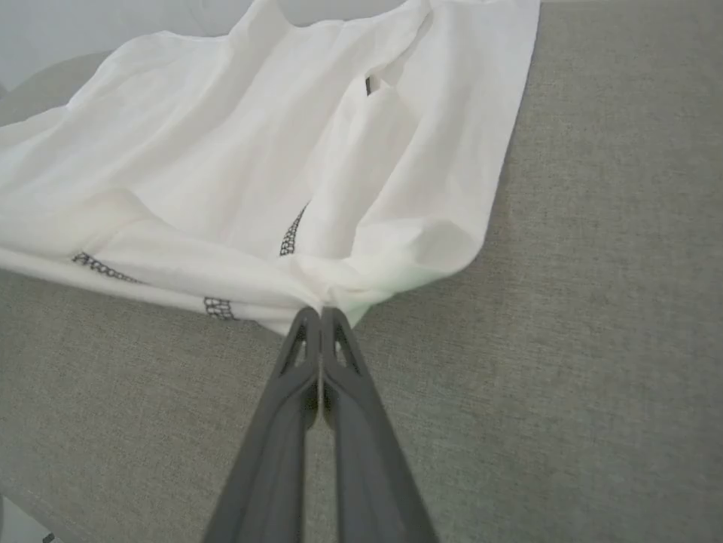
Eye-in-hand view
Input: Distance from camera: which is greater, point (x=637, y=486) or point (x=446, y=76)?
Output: Point (x=446, y=76).
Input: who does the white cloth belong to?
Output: i can't tell who owns it from the photo.
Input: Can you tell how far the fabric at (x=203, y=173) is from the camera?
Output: 23.5 cm.
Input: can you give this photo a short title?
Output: gripper pinching fabric
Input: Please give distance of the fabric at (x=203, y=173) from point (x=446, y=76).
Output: 16.6 cm.
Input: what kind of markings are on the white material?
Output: it has a few short, dark strips with a brick-like or net-like pattern.
